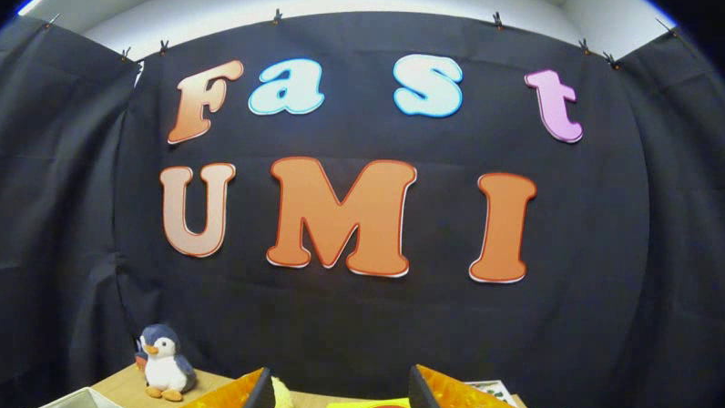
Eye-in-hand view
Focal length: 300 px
(1) Which has the larger depth value, the surface at (127, 88) or the surface at (554, 181)?
Solution: the surface at (127, 88)
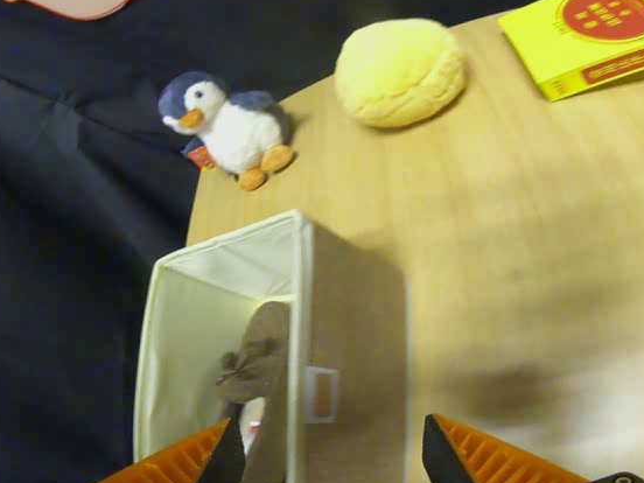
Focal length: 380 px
(2) Which has the larger depth value, the surface at (211, 188) or the surface at (611, 134)?
Solution: the surface at (211, 188)
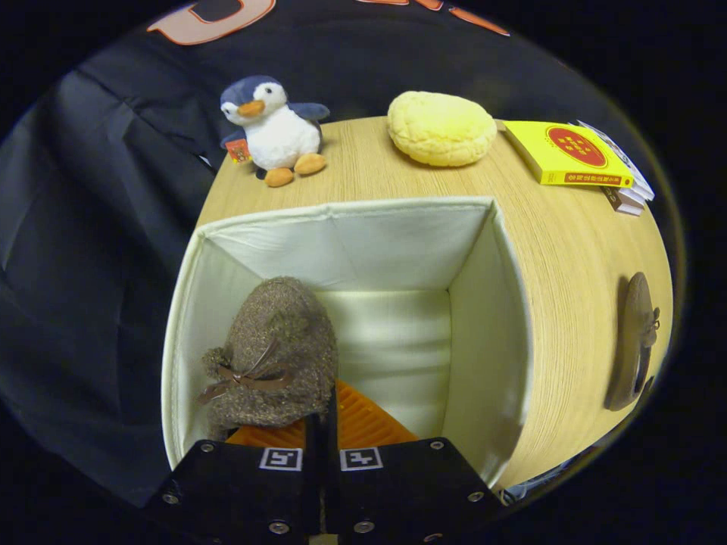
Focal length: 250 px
(3) Which has the larger depth value, the surface at (183, 321) or the surface at (455, 151)?
Solution: the surface at (455, 151)
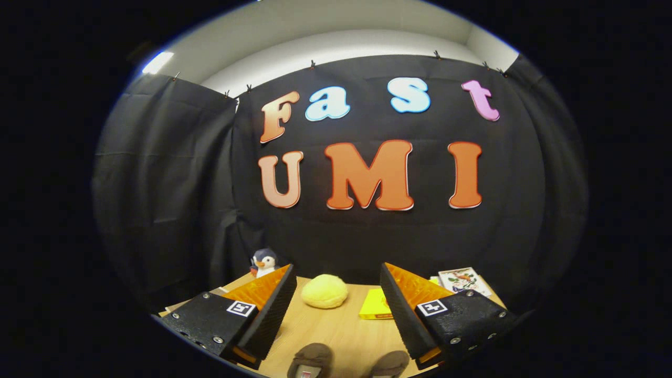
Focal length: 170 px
(4) Which has the larger depth value, the surface at (317, 150) or the surface at (401, 191)?
Solution: the surface at (317, 150)
